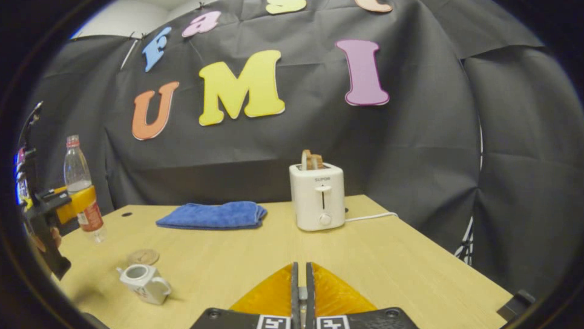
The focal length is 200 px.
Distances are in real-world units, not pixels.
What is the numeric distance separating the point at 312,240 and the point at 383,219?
236 mm

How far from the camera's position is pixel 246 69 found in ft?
2.418

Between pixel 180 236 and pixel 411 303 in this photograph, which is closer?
pixel 411 303

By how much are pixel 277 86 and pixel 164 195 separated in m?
0.779

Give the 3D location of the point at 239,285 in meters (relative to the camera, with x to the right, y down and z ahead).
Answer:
(-0.092, 0.226, 0.270)

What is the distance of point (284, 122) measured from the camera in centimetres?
72.9

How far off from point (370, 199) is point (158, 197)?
100.7 centimetres

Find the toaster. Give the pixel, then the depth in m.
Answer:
[318,196], 0.474 m

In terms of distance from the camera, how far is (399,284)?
0.222 meters

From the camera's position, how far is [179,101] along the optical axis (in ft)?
2.629

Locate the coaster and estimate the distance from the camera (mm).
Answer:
[143,256], 330 mm

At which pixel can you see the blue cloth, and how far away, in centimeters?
[212, 215], 59.5 centimeters

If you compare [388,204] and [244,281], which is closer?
[244,281]

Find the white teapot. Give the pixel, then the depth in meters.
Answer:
(144, 282), 0.169 meters

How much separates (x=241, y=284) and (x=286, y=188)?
1.687 feet

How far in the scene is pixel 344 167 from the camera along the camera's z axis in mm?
726

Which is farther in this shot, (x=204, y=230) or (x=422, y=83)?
(x=422, y=83)

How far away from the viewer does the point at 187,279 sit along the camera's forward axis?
274 millimetres

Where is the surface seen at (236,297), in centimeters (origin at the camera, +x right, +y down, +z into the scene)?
(-9.0, 22.8, 23.6)

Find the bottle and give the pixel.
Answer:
(78, 168)

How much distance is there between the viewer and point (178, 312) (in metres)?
0.175

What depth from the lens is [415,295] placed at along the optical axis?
18.6 cm
